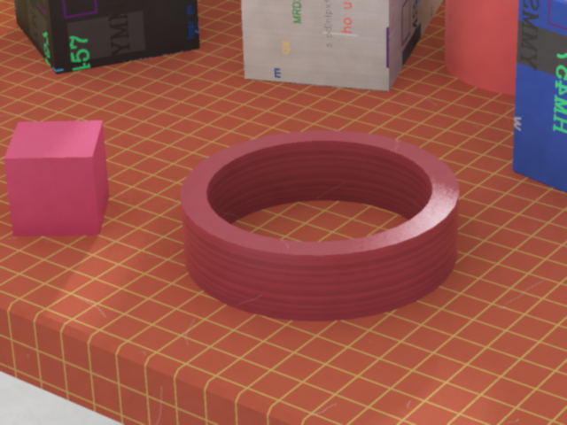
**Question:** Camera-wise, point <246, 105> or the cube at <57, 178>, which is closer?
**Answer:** the cube at <57, 178>

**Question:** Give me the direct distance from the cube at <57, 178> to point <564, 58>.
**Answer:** 7.2 inches

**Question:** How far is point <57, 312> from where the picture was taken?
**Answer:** 20.9 inches

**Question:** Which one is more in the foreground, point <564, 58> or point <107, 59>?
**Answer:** point <564, 58>

